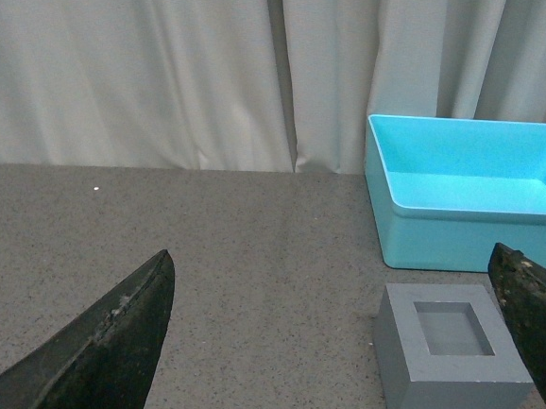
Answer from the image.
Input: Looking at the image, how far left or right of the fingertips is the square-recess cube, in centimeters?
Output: right: 12.2 cm
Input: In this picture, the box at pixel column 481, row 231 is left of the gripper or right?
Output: right
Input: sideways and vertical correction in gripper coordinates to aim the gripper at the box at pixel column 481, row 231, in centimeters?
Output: right: 20.0 cm; down: 18.0 cm
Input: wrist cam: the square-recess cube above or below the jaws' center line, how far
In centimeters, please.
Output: down: 19.8 cm
